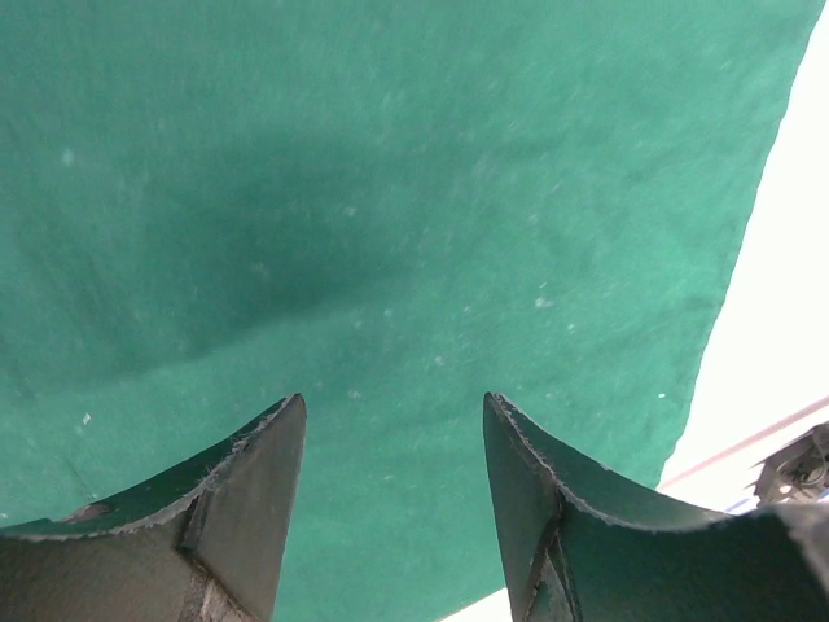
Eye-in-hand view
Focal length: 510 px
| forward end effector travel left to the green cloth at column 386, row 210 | 5.4 centimeters |
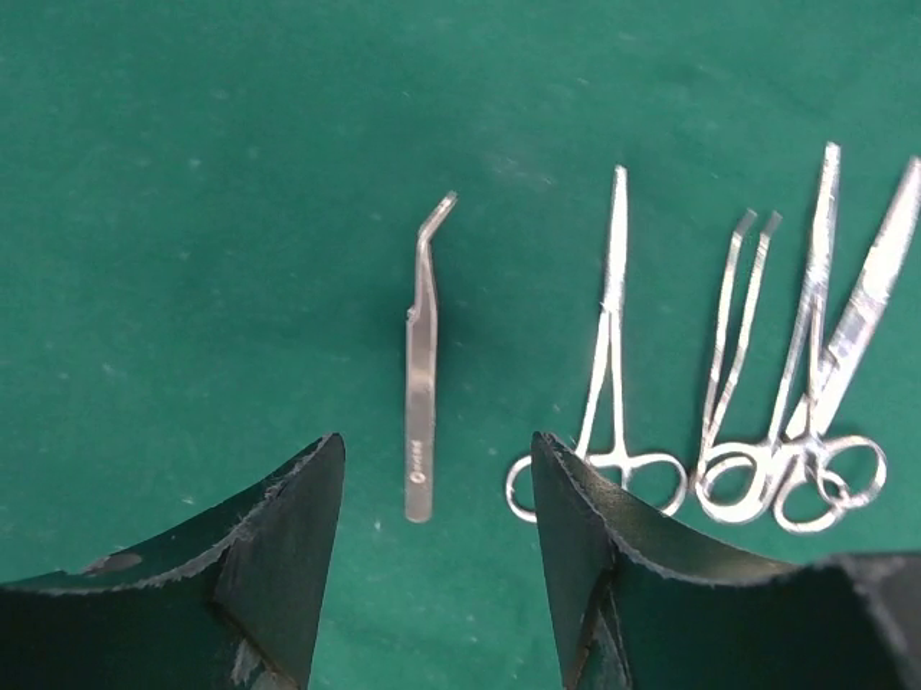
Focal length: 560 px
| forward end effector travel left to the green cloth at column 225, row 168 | 6.8 centimeters |
